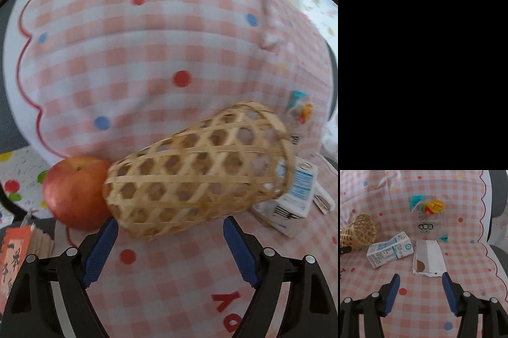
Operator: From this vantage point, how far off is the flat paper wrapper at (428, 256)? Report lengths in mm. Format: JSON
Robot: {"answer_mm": 229}
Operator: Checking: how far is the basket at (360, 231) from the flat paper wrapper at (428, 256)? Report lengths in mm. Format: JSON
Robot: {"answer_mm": 179}
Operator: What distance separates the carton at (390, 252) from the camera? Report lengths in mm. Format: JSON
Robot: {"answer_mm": 209}
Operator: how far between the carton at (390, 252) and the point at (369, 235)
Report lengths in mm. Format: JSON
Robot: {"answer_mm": 89}
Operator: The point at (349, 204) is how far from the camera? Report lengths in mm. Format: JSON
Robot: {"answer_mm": 214}
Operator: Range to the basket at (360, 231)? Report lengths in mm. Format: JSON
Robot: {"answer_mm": 199}
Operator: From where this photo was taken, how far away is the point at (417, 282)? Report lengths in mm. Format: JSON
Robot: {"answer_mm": 189}
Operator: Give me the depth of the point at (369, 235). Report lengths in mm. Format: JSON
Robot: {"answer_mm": 232}
